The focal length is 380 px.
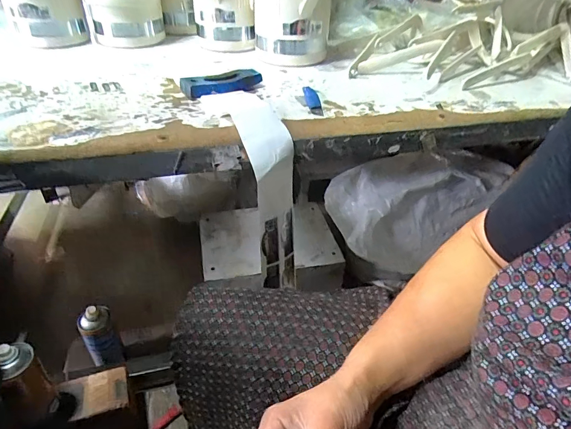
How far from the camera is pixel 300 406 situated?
0.31 m

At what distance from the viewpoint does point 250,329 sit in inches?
15.53

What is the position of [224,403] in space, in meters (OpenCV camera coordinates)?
(-0.066, 0.206, 0.410)

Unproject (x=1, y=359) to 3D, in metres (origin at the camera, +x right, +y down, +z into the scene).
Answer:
(-0.409, 0.208, 0.543)

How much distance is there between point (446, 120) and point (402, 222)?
1.004ft

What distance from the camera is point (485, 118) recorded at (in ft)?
2.02

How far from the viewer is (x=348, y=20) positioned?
0.98 m

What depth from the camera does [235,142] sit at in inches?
20.38

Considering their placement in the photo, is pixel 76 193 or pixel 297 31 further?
pixel 297 31

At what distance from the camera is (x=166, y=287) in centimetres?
130.2

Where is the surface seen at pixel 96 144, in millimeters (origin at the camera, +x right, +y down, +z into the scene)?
(-240, -89, 479)

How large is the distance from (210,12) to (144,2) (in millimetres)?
142

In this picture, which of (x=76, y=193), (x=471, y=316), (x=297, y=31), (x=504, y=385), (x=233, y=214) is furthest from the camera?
(x=233, y=214)

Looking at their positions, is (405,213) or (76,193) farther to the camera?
(405,213)

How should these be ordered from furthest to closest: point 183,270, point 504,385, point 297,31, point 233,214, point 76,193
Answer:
point 183,270
point 233,214
point 297,31
point 76,193
point 504,385

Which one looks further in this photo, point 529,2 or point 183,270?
point 183,270

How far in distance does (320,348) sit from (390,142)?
343mm

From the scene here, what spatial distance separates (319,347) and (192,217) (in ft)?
3.12

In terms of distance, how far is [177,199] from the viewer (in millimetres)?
1188

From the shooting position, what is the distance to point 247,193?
1.24 meters

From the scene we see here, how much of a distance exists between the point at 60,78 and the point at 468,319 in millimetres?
1001

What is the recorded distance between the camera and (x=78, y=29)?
0.87 meters

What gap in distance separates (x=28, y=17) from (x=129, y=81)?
325 millimetres
